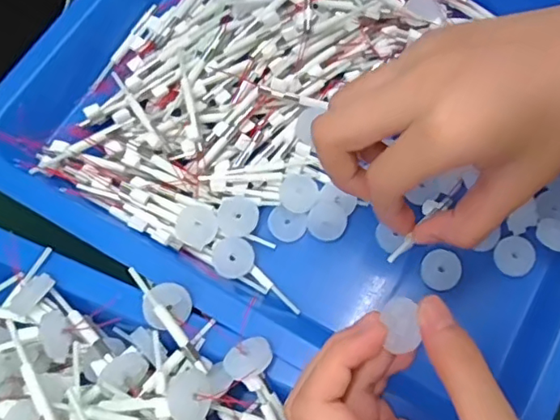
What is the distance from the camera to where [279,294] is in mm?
300

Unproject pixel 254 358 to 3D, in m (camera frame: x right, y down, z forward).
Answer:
(-0.010, 0.066, 0.254)

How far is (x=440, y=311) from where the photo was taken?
208mm

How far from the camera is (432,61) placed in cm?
20.2

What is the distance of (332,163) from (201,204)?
0.102m

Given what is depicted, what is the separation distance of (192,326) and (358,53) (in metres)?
0.176

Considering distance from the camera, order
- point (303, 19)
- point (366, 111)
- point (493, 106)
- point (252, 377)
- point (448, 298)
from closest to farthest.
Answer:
point (493, 106) → point (366, 111) → point (252, 377) → point (448, 298) → point (303, 19)

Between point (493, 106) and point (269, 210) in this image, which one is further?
point (269, 210)

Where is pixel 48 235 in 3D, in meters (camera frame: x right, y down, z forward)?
(-0.112, 0.012, 0.301)

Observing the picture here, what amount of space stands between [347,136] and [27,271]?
0.176 meters

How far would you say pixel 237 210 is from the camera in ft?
1.007

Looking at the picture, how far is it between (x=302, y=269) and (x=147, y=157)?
0.344ft

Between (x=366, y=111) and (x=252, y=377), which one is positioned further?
(x=252, y=377)

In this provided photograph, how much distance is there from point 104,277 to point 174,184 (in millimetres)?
60

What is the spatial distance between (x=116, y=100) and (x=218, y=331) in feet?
0.489

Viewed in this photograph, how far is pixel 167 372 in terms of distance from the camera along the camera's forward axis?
26.0 cm

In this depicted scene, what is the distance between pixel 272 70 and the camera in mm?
328

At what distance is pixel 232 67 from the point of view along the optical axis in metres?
0.326

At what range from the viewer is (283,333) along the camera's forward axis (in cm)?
26.7

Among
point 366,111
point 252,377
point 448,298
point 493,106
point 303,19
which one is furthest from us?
point 303,19

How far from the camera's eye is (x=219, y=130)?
1.031ft

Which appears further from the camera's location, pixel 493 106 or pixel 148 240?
pixel 148 240

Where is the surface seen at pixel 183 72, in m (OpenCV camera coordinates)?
(-0.053, -0.078, 0.328)
